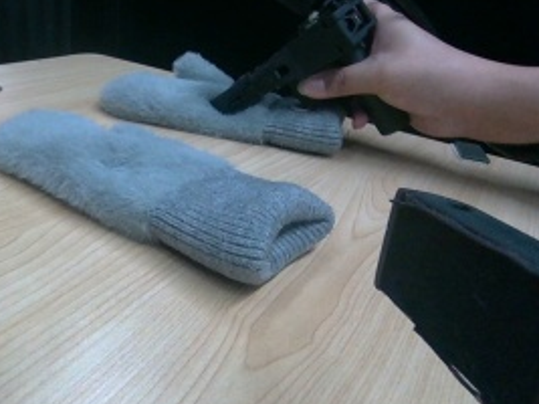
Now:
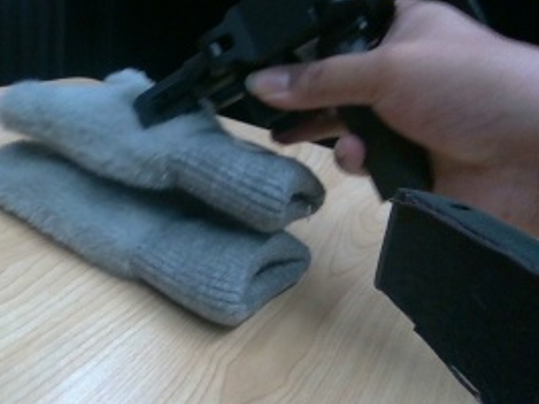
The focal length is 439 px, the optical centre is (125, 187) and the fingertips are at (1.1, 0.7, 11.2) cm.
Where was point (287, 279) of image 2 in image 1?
[311, 240]
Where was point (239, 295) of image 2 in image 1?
[263, 252]
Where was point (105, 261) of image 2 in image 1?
[123, 224]
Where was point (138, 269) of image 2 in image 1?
[157, 230]
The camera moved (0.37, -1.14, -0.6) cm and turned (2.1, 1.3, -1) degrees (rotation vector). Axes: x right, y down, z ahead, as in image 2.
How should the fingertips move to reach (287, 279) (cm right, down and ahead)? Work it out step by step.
In image 1: (311, 240)
Lens distortion: small
Without the rotation = (311, 240) rotated by (-2.1, -1.3, 1) degrees = (299, 259)
Parallax in y = 259 - 279 = -20 px
Pixels from centre = 259 - 187 = 72 px
Depth = (focal length * move down - pixels from centre * move ahead) / parallax = (439 * (-1.14) - 72 * (-0.6)) / (-20) = (-500.46 - (-43.2)) / (-20) = -457.26 / (-20) = 22.9 cm
Right of the camera = (x - centre x) * depth / focal length = (287 - 125) * 22.9 / 439 = 8.5 cm
Down from the camera = (y - centre y) * depth / focal length = (279 - 187) * 22.9 / 439 = 4.8 cm
Offset = (right, down, depth) - fingertips = (8.5, 4.8, 22.9) - (1.1, 0.7, 11.2) = (7.4, 4.1, 11.7) cm
If I closed now, would that point be between the fingertips? no
